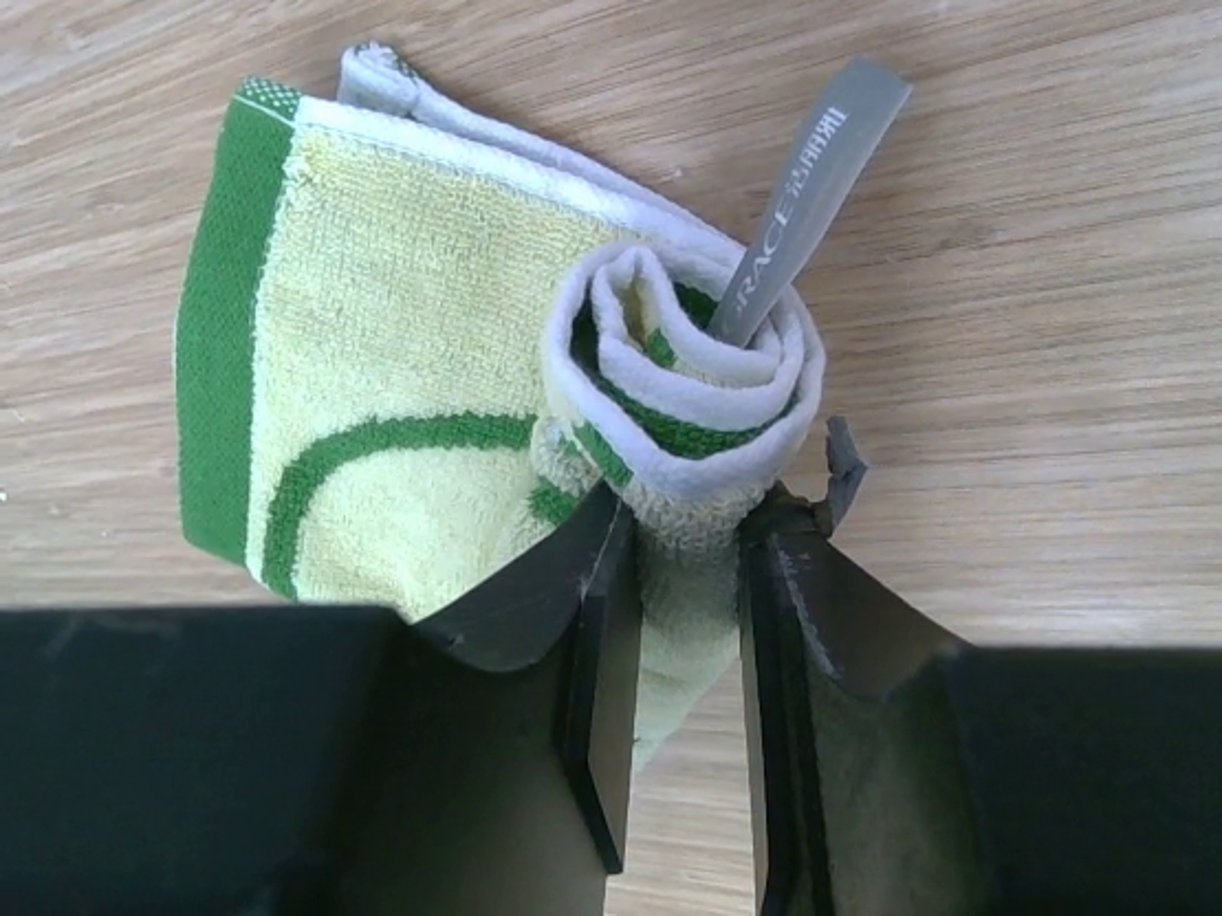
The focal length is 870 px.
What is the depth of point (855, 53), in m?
0.14
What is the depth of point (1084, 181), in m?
0.13
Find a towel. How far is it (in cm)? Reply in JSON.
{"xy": [443, 320], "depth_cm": 16.3}
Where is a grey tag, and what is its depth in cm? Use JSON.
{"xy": [853, 113], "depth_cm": 13.0}
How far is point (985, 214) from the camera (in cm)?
13.9
